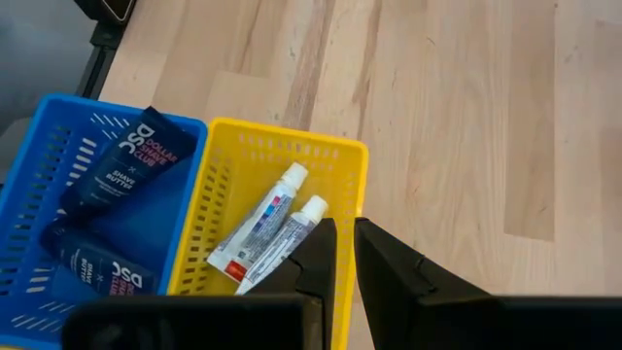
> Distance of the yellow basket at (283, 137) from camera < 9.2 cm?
no
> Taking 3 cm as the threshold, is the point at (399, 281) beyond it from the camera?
yes
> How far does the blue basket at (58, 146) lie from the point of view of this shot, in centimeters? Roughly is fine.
around 22 cm
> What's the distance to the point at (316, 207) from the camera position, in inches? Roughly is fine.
around 10 in
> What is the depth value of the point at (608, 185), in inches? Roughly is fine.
around 12 in
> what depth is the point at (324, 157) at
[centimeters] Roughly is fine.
around 24 cm
